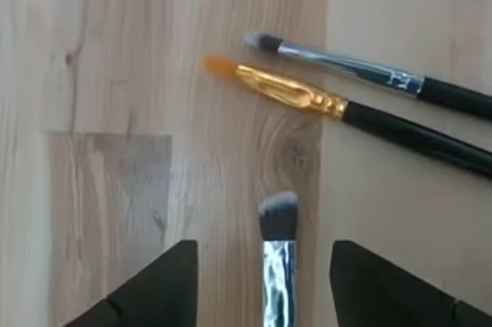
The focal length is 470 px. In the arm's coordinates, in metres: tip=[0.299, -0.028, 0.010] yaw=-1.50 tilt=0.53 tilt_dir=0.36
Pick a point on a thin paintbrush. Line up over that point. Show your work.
Thin paintbrush: at (278, 299)
Spot straight below the gripper: (281, 253)
Offset right in the picture ≈ -0.001 m
Offset up in the picture ≈ -0.013 m
Picture right, in the arm's axes = (cos(yaw), sin(yaw)) = (cos(-1.50), sin(-1.50)) = (0.071, -0.997)
Picture up, in the arm's axes = (-sin(yaw), cos(yaw)) = (0.997, 0.071)
Move = offset right · picture right + offset up · picture up = -0.001 · (0.071, -0.997) + (-0.013) · (0.997, 0.071) = (-0.013, 0.000) m
Goal = tip + move = (0.299, -0.028) + (-0.013, 0.000) = (0.286, -0.028) m
Distance to move = √((-0.013)² + 0.000²) = 0.013 m
Lined up to begin with (within 0.02 m)? 0.013 < 0.02, so yes
